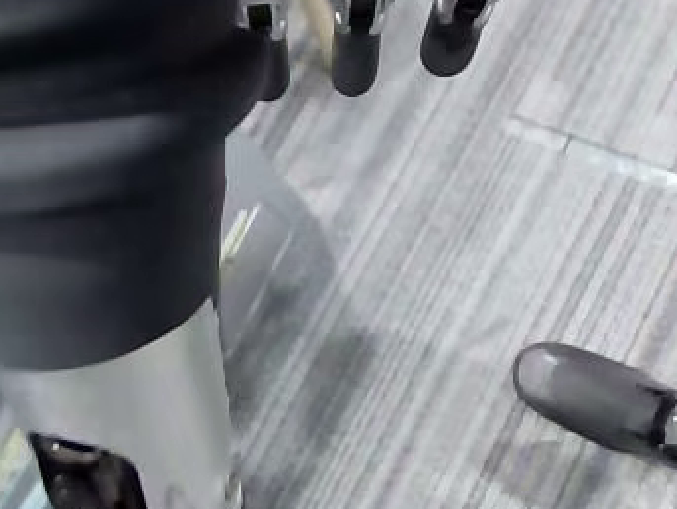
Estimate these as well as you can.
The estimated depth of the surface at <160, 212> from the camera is 54 mm.
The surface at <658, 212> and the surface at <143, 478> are 602 mm apart.
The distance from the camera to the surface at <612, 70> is 617 mm.
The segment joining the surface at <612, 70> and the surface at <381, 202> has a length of 262 mm.
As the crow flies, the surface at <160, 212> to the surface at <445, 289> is 559 mm.
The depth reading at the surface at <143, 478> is 67 mm.
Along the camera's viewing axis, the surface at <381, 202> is 633 mm out.
